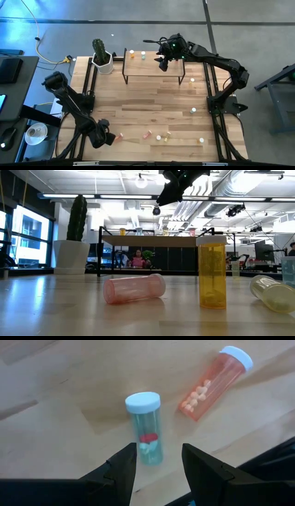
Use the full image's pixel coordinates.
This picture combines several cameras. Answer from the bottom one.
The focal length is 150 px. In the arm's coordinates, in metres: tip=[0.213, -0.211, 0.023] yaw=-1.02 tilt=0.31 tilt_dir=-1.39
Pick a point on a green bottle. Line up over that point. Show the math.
Green bottle: pixel (147, 427)
Spot straight below the gripper: (148, 427)
Error right in the image ≈ -0.001 m
Error up in the image ≈ 0.000 m
Image right, in the arm's axes = (cos(yaw), sin(yaw)) = (cos(-1.02), sin(-1.02)) = (0.523, -0.852)
Image up, in the arm's axes = (-sin(yaw), cos(yaw)) = (0.852, 0.523)
Move = error right × image right + error up × image up = -0.001 × (0.523, -0.852) + 0.000 × (0.852, 0.523) = (-0.001, 0.001) m
New position = tip + move = (0.213, -0.211) + (-0.001, 0.001) = (0.212, -0.210) m
Distance to move = √((-0.001)² + 0.001²) = 0.001 m
Lined up already (within 0.02 m)? 0.001 < 0.02, so yes
